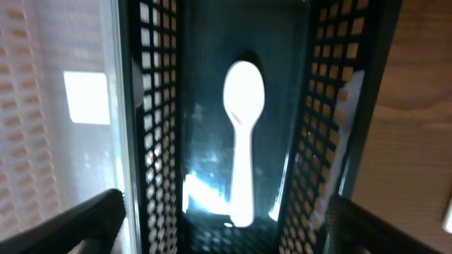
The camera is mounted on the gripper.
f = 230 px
<question>For alignment with the basket at pixel (155,106), what lateral step should the arm take, in inches? Tell me briefly.</question>
<answer>Approximately 1.7 inches left.</answer>
<question>For alignment with the utensil at pixel (243,141), would you move the gripper left or right? Tell me briefly.</question>
<answer>Going by the photo, right.</answer>
<question>Which vertical adjustment, up or down in the camera picture, aims the jaws straight at the basket at pixel (155,106)? Tell me briefly.</question>
<answer>Up, as the camera sees it.</answer>
